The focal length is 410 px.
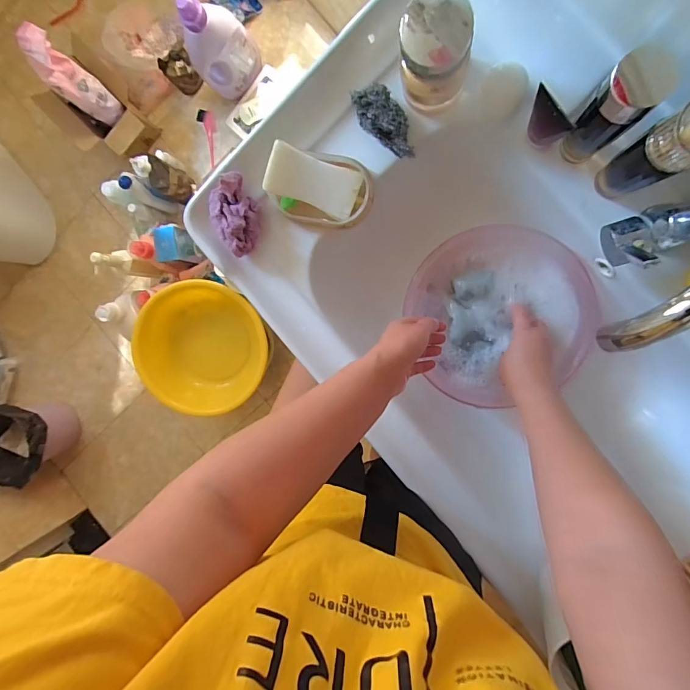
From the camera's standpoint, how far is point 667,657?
9.07 inches

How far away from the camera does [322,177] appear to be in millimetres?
480

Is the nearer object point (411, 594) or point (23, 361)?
point (411, 594)

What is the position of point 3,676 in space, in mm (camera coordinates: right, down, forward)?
(-122, 118, 147)

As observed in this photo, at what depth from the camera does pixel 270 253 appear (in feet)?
1.799

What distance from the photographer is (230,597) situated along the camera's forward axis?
21.2 cm

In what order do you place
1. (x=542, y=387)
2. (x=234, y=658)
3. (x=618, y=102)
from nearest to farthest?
(x=234, y=658), (x=618, y=102), (x=542, y=387)

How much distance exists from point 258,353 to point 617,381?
3.181ft

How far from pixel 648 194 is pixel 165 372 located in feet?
3.882

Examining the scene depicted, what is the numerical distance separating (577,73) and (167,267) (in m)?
1.075

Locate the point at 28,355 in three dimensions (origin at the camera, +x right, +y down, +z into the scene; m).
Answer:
(-1.132, 0.038, 1.470)

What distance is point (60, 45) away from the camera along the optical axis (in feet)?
3.924

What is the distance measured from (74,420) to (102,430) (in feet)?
0.350

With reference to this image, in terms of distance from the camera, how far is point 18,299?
1.452 m

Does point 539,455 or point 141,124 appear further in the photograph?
point 141,124

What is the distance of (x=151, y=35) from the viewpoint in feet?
3.765

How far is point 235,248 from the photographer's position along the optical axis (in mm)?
518

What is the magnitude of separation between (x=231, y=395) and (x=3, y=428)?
84.9 cm

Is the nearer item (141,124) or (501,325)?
(501,325)

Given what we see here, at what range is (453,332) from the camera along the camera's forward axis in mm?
585

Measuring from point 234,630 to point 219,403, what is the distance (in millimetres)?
931

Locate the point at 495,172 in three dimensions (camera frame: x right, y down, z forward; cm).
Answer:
(18.6, -21.4, 50.8)

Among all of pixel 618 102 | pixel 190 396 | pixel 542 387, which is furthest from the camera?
pixel 190 396
